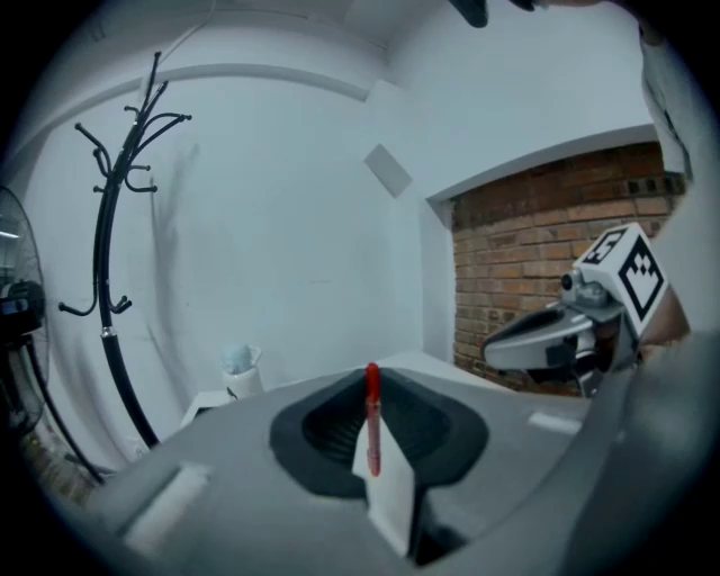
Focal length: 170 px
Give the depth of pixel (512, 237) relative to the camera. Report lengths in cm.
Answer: 49.3 cm
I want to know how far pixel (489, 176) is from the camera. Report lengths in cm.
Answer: 46.1 cm
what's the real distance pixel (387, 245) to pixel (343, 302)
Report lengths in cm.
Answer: 33.2 cm
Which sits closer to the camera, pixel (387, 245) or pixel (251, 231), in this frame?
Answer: Pixel (251, 231)
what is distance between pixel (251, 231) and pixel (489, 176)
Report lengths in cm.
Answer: 86.4 cm
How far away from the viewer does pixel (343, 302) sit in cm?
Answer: 67.1 cm
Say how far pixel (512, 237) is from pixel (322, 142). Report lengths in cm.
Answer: 88.0 cm
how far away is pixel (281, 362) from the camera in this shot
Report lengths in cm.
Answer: 55.0 cm
